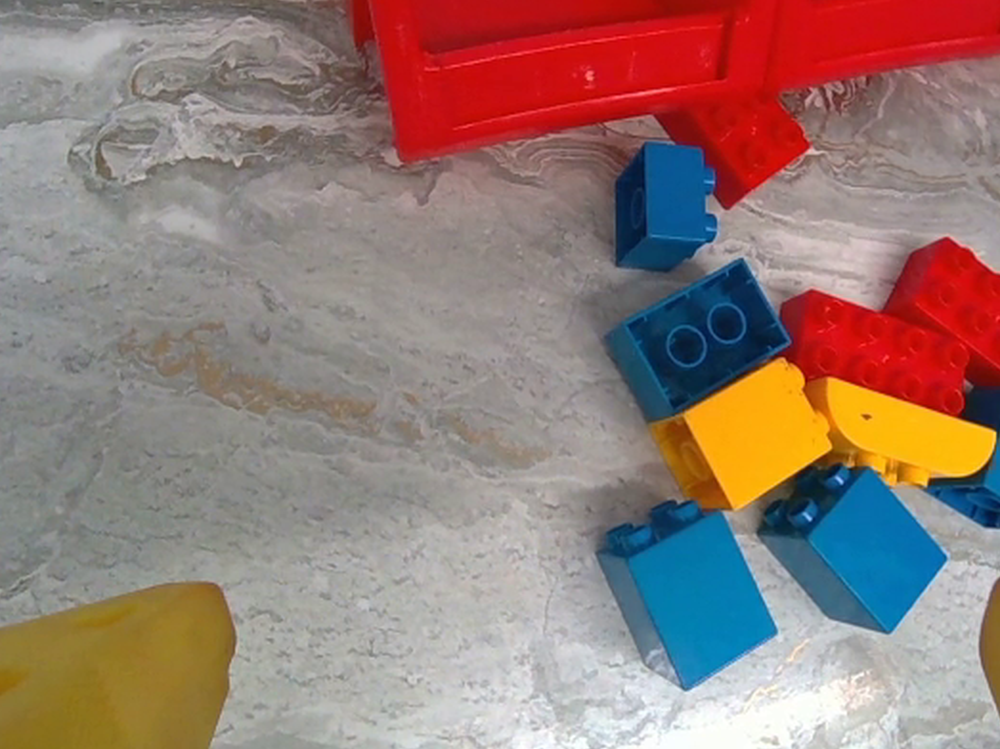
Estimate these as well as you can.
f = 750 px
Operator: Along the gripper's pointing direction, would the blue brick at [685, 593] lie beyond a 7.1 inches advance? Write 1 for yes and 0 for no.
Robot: 0
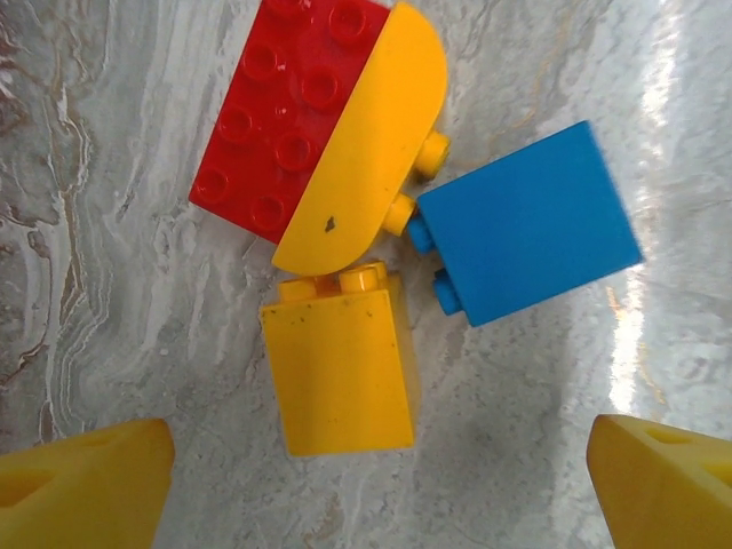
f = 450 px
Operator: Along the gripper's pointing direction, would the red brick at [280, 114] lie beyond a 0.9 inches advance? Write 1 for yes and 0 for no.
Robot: 1
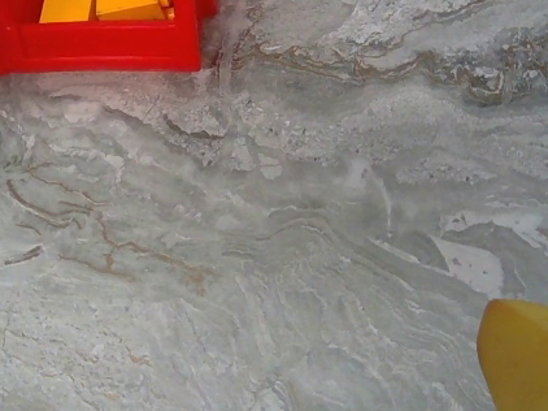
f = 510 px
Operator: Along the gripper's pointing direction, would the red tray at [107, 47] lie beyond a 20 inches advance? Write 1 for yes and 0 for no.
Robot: 0
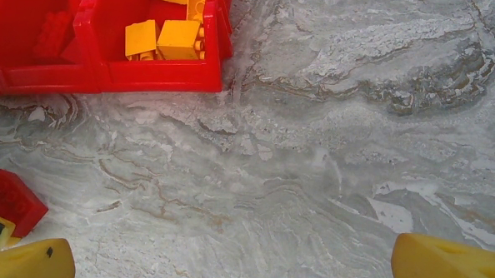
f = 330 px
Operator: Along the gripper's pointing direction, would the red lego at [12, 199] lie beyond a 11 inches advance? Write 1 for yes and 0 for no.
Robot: 0
